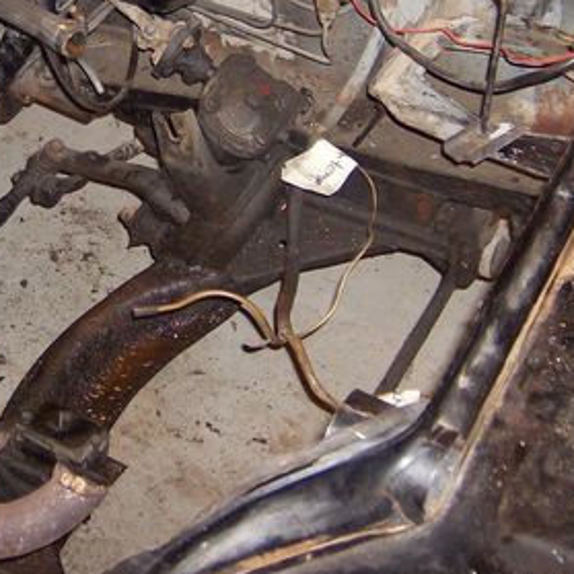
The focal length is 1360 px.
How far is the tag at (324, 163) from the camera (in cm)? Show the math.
Edges: (290, 158), (337, 192)
Actual size ≈ 5.9 cm
Size in pixels = √((337 − 290)² + (192 − 158)²) = 58 px
Depth = focal length × actual size ÷ size in pixels = 1360 × 5.9 ÷ 58 = 138.3 cm
